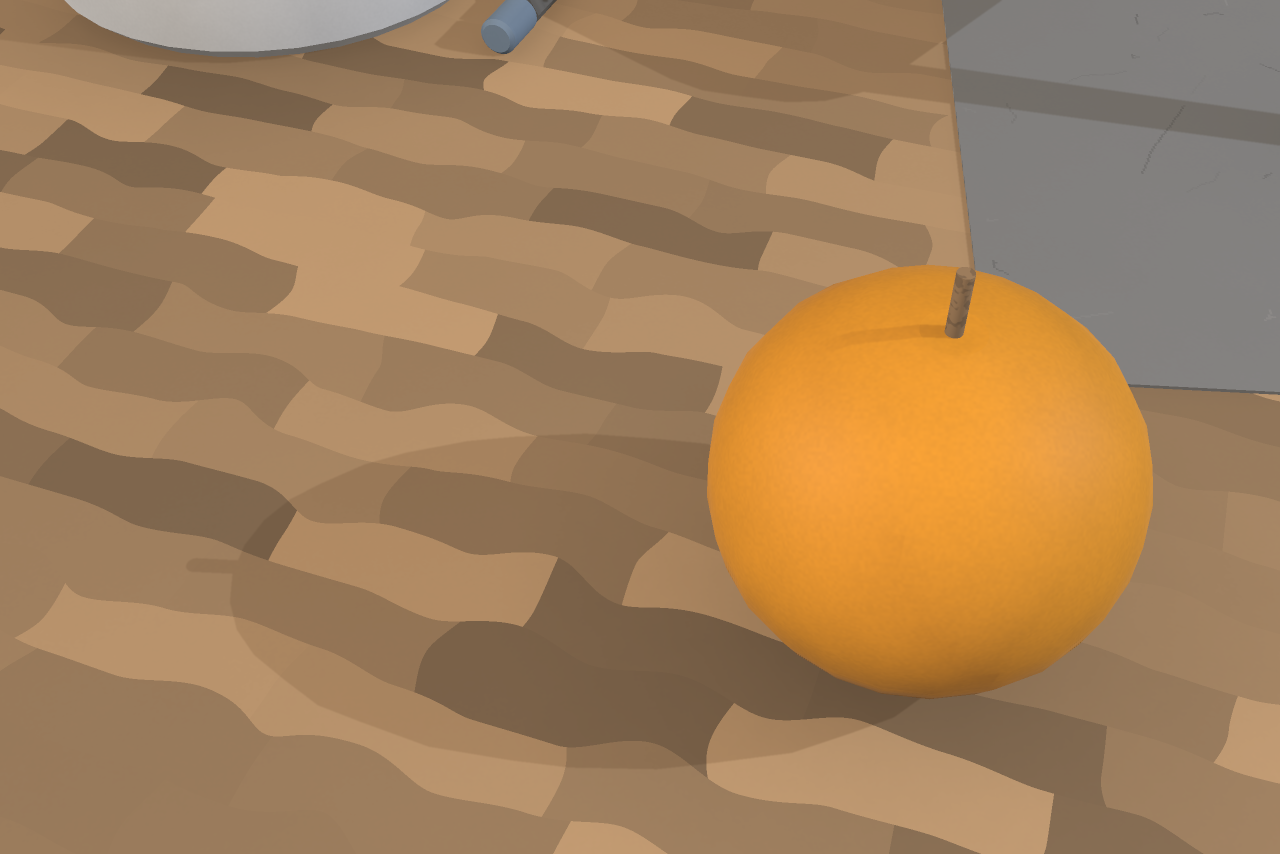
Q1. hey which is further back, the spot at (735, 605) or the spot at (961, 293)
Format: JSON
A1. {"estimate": "spot at (735, 605)"}

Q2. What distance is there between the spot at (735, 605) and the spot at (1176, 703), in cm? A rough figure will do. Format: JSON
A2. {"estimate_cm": 7}

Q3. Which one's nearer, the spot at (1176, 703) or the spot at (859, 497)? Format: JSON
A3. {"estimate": "spot at (859, 497)"}

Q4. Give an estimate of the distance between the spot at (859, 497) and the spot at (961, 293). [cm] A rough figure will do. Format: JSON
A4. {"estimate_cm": 3}

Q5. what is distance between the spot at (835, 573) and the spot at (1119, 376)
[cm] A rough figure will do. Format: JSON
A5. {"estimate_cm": 5}

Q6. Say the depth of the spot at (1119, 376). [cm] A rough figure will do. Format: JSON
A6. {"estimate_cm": 20}

